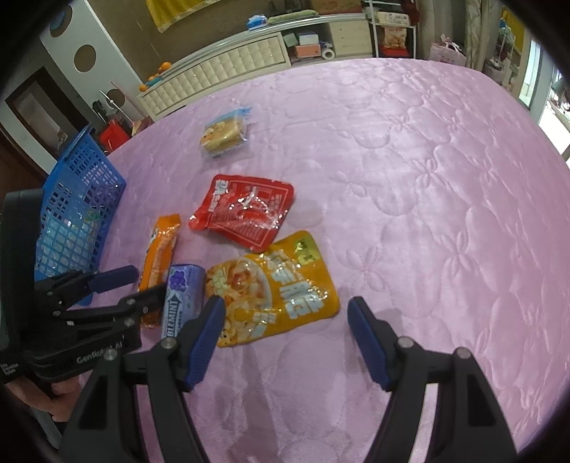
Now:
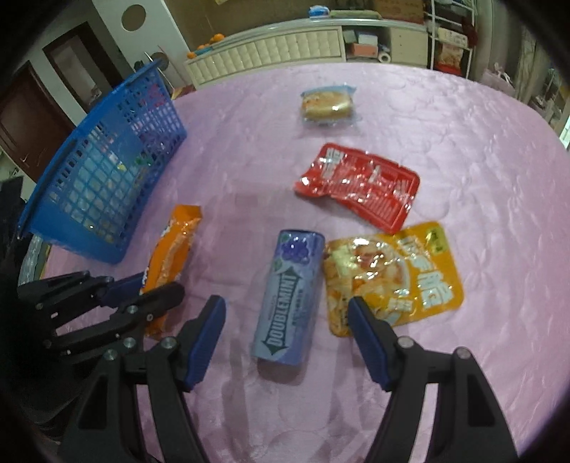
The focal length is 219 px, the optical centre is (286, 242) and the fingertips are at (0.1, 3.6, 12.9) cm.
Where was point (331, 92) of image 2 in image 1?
[223, 121]
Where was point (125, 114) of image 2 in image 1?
[76, 172]
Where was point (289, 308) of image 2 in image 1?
[174, 326]
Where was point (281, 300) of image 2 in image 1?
[170, 320]
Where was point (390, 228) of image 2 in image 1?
[259, 246]
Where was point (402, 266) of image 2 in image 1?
[263, 282]
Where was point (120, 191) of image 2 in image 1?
[78, 247]
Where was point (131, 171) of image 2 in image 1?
[83, 229]
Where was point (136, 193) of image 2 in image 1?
[92, 246]
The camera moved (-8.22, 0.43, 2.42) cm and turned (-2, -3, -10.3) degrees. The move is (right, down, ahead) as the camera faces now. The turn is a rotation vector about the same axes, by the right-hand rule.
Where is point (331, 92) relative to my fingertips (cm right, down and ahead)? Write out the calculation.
In image 1: (223, 121)
Lens distortion: too large to triangulate
Depth ≈ 19.2 cm
Right of the camera ≈ 4.9 cm
Down from the camera ≈ -16.2 cm
Offset = (right, down, depth) - fingertips = (4.9, -16.2, 19.2) - (0.1, 3.6, 12.9) = (4.8, -19.8, 6.3) cm
Would the fingertips close on that exact spot? no
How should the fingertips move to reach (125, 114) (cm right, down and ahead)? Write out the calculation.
In image 1: (76, 172)
Lens distortion: too large to triangulate
Depth ≈ 14.3 cm
Right of the camera ≈ -15.9 cm
Down from the camera ≈ -12.7 cm
Offset = (right, down, depth) - fingertips = (-15.9, -12.7, 14.3) - (0.1, 3.6, 12.9) = (-16.0, -16.3, 1.4) cm
Would the fingertips close on that exact spot? no
